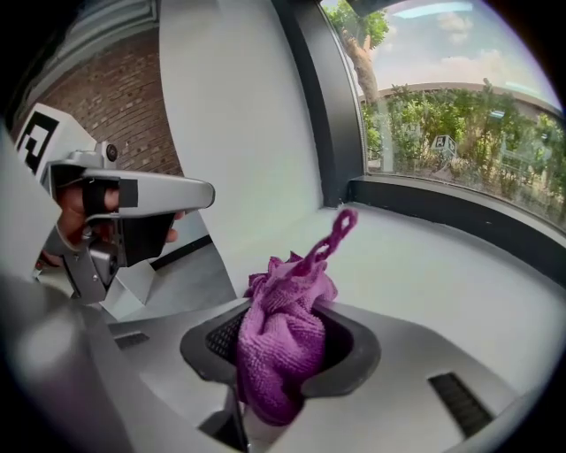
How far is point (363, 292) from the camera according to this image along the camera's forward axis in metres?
0.11

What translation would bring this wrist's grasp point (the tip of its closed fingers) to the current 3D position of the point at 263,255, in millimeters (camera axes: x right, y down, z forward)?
(-21, -16, 98)

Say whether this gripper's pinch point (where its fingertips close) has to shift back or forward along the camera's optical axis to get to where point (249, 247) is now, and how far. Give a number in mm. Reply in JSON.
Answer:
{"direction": "forward", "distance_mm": 126}

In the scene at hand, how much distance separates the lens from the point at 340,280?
5.34 inches

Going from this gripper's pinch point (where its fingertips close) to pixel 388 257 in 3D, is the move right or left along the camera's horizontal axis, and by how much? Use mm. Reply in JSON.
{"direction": "right", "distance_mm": 138}

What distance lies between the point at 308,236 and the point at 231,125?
0.22 m

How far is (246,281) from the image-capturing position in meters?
0.16

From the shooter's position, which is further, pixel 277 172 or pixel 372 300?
pixel 277 172

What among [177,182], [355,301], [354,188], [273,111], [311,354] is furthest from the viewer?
[354,188]

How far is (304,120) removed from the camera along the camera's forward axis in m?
0.22

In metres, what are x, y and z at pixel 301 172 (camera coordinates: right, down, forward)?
(0.038, -0.118, 0.250)

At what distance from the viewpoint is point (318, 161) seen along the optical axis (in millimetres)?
258

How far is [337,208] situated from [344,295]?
20.2cm

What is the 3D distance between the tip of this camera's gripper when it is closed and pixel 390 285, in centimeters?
11.8

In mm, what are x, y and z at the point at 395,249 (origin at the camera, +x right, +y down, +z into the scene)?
(147, 24, 141)

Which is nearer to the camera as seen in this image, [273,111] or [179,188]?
[179,188]

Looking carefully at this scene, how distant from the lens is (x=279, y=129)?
0.20 m

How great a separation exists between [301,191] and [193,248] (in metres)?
1.44

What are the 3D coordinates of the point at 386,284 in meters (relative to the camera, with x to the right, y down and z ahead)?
(0.107, 0.054, 0.111)

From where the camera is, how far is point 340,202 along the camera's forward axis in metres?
0.27

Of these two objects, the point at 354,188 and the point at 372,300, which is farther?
the point at 354,188

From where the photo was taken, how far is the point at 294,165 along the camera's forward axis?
23.9cm

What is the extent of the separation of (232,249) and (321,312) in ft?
0.63

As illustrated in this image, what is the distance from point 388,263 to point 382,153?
272mm

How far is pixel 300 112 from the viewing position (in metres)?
0.21

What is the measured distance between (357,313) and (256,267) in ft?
0.47

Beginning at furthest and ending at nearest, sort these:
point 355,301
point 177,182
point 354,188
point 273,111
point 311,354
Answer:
point 354,188 → point 273,111 → point 355,301 → point 177,182 → point 311,354
